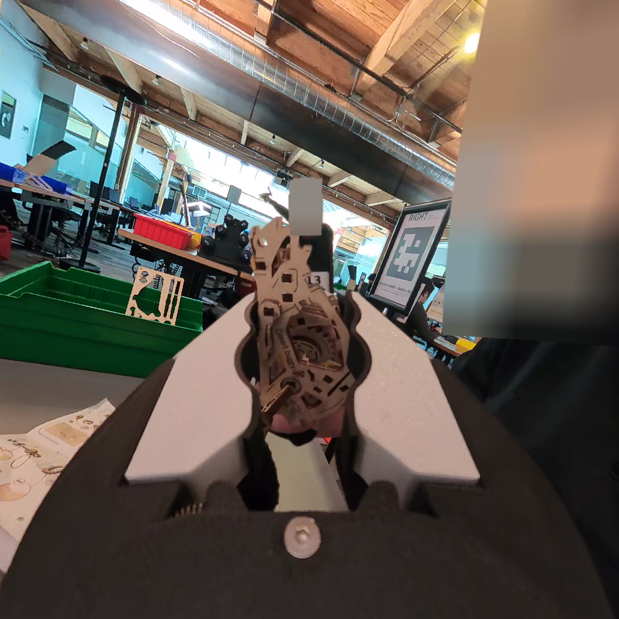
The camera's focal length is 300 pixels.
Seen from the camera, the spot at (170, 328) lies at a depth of 46.3 cm.
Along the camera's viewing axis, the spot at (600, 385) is 25.8 cm out.
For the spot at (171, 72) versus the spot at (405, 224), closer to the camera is the spot at (405, 224).
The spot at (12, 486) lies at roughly 22.7 cm from the camera.
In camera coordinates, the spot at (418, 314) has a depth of 247.5 cm.
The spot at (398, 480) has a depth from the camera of 6.2 cm.
